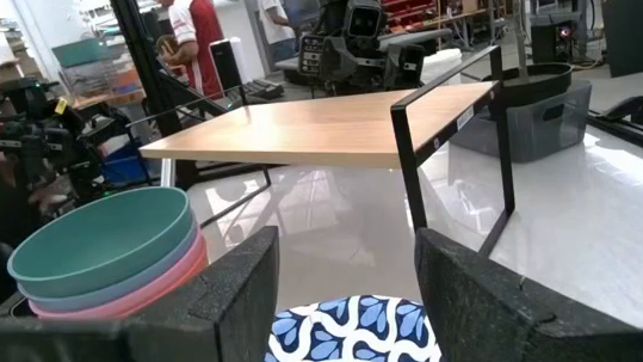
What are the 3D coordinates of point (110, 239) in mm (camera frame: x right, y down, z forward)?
(-214, 59, 384)

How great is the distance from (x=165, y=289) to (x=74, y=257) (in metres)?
0.111

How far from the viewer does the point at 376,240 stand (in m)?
0.451

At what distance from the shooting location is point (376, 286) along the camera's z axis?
14.47 inches

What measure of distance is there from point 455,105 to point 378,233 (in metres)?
0.175

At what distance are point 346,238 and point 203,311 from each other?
415 millimetres

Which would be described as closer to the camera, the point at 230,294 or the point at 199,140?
the point at 230,294

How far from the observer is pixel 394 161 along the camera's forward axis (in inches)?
12.68

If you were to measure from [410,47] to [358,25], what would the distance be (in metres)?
0.088

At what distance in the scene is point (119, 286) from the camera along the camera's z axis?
0.294 meters

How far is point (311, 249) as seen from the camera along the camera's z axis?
46.7cm

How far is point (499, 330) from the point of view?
0.065 metres

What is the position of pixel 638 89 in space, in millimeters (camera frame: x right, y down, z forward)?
(1793, -521, 2196)

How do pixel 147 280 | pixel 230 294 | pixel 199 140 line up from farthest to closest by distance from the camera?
pixel 199 140
pixel 147 280
pixel 230 294

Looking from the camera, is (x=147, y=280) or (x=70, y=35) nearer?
(x=147, y=280)

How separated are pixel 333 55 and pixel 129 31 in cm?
39.1

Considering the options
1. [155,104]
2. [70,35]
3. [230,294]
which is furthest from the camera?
[70,35]

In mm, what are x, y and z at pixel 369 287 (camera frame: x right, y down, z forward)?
(45, 101, 368)

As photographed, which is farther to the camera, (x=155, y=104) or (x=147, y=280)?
(x=155, y=104)

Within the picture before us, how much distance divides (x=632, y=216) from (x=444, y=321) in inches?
16.04

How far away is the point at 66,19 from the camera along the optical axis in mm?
2721

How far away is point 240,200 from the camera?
690 mm

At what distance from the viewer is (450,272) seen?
0.270 feet
